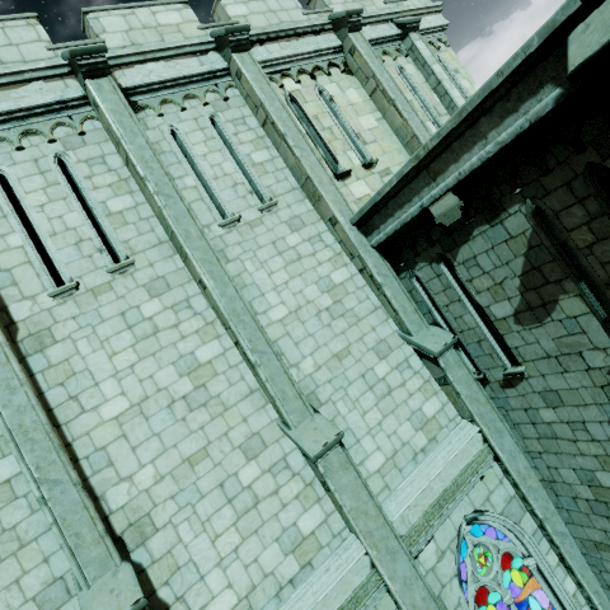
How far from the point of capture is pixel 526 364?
730 centimetres

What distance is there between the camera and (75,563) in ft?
18.3

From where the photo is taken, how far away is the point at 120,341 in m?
6.92

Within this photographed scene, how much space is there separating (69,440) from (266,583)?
144 inches

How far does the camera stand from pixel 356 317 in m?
8.53

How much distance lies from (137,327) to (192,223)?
2.08 metres

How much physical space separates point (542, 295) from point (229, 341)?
5323 millimetres

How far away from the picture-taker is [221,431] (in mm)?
6968

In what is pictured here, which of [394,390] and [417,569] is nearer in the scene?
[417,569]

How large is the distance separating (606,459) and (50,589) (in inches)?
334

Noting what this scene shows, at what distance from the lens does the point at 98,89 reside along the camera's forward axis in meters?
7.45

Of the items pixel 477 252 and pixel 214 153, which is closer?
pixel 477 252

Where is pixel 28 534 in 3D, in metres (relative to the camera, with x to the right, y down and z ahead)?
(-3.71, 3.05, 5.78)

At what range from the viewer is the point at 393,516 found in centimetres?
714

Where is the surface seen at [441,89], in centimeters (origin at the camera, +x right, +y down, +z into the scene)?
(412, -651, 1174)

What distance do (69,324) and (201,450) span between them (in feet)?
9.76

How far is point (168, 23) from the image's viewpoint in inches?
348

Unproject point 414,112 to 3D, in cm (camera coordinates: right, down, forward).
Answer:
(295, -518, 1048)

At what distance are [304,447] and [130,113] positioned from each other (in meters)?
6.84

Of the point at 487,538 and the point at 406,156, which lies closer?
the point at 487,538

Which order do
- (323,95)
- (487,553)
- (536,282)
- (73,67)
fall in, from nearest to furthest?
(536,282)
(73,67)
(487,553)
(323,95)

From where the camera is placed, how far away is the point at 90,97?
7.58m

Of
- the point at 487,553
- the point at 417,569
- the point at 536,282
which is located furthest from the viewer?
the point at 487,553
